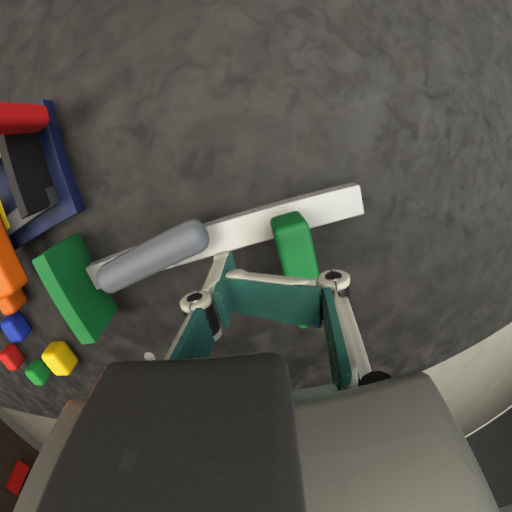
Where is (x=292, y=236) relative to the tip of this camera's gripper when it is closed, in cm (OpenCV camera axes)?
(3.5, -2.9, 5.7)

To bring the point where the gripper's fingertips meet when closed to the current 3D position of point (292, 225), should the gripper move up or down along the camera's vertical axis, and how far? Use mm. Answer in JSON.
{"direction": "up", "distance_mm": 39}

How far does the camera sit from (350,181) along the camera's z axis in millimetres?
274

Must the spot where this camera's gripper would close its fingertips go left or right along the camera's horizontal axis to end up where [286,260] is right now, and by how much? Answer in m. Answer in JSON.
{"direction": "right", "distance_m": 0.031}

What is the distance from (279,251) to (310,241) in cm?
3.0

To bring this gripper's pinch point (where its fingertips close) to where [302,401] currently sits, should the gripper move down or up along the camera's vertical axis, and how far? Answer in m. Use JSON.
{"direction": "down", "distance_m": 0.019}

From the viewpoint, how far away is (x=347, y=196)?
0.849 ft

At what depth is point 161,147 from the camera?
254 millimetres

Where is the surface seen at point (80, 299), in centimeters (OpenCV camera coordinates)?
(-21.5, 5.3, 26.3)

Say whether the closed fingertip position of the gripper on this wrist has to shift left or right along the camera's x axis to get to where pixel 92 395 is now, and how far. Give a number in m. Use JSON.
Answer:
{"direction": "left", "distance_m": 0.022}

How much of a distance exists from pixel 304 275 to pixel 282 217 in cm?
6.2

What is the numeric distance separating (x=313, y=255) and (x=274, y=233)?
43 mm

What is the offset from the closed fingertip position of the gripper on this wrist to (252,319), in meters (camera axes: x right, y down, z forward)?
(-0.002, 0.075, 0.174)

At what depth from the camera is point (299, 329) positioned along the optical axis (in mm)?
355

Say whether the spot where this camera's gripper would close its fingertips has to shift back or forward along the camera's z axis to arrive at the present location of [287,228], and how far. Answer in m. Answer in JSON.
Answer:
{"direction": "forward", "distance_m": 0.056}

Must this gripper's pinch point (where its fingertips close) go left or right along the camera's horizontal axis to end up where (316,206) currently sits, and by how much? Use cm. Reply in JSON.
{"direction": "right", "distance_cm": 6.6}

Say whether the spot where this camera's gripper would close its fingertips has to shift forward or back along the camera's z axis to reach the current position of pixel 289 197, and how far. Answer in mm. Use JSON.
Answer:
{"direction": "forward", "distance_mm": 108}

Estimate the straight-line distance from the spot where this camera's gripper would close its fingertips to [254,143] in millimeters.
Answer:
155

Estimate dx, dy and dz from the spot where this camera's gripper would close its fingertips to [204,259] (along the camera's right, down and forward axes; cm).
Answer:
(-6.0, -0.7, 13.6)

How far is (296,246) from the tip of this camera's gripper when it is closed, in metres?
0.075
